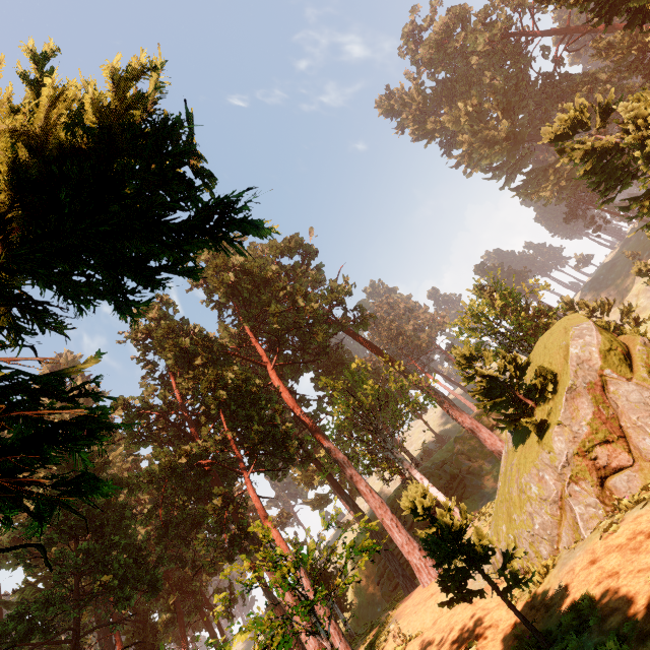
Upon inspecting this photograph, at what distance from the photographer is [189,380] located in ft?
82.5

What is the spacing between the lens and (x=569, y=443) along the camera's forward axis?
9.75 metres

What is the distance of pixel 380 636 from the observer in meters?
17.1

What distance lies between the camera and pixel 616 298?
62.0 metres

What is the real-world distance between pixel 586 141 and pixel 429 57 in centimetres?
6283

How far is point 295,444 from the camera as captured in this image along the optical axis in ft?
73.5

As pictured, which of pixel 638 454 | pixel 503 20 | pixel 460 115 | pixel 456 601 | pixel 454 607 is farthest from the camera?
pixel 460 115

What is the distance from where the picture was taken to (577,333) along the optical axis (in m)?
11.6

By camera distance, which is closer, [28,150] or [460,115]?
[28,150]

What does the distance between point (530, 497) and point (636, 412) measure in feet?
12.9

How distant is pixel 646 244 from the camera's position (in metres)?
59.8

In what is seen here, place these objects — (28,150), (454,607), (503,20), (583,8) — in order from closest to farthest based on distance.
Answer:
1. (28,150)
2. (454,607)
3. (583,8)
4. (503,20)

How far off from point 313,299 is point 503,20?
168ft

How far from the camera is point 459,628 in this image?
33.9 feet

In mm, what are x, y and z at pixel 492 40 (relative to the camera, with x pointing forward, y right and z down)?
(55438, 28498, -48594)

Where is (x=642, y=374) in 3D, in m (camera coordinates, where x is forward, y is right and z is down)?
(10.02, 9.78, 1.52)

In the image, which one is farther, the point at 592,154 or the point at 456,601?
the point at 592,154

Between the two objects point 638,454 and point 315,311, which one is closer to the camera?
point 638,454

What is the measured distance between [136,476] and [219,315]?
2103 centimetres

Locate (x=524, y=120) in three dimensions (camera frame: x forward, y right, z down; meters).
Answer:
(60.88, 37.38, -38.33)

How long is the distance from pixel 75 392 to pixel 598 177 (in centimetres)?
7285

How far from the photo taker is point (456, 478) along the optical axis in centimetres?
3922

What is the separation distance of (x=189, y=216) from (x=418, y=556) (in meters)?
23.2
